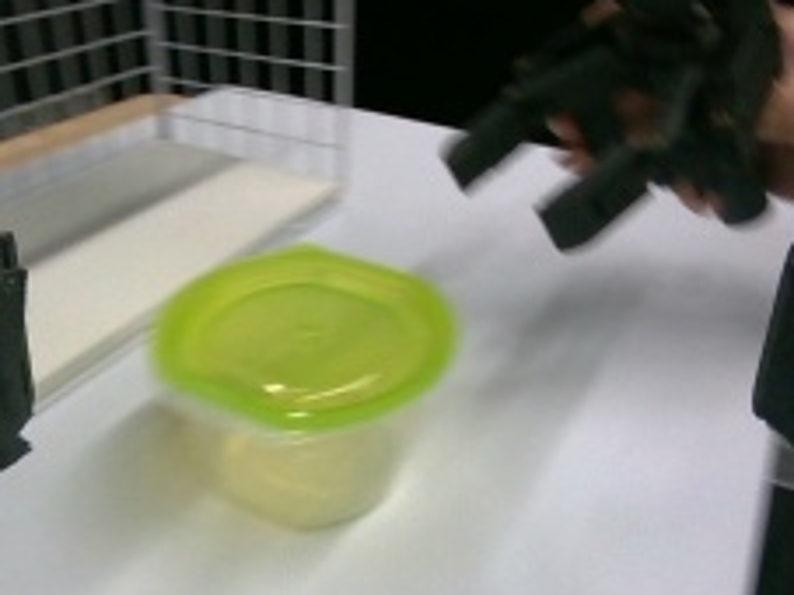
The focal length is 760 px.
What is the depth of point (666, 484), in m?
0.283
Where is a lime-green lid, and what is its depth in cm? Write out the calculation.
Location: (302, 337)
Endpoints: (155, 337), (452, 337)
Apparent span = 452 - 155 = 297 px
Actual span ~ 10.2 cm
Distance from the camera = focal length * actual span / apparent span = 760 * 10.2 / 297 = 26.1 cm
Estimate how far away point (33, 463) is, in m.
0.290
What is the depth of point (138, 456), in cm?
29.5
